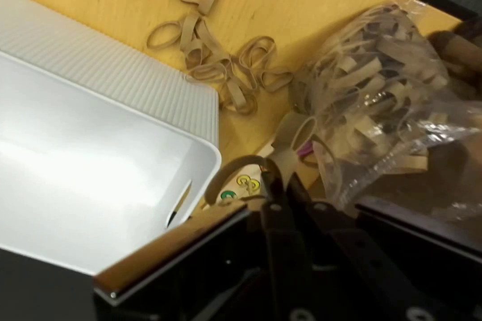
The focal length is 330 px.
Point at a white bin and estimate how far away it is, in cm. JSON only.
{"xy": [80, 125], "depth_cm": 50.3}
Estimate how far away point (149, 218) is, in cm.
55.9
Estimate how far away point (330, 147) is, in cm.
27.2
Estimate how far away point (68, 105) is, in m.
0.485
